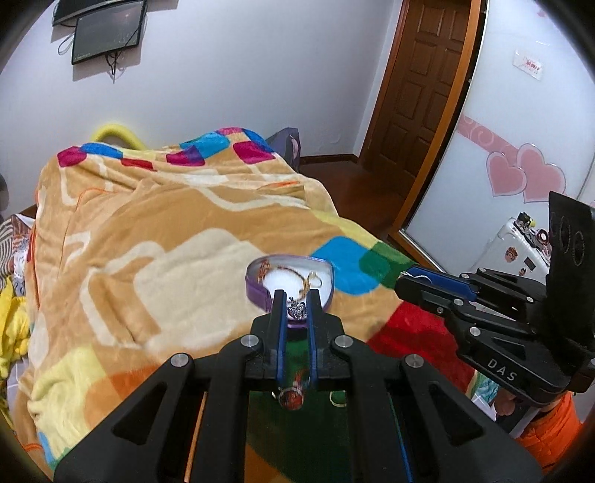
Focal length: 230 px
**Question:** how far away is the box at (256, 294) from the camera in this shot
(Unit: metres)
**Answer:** 0.235

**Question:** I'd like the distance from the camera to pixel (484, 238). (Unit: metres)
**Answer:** 0.828

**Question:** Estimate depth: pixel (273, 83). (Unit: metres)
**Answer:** 1.232

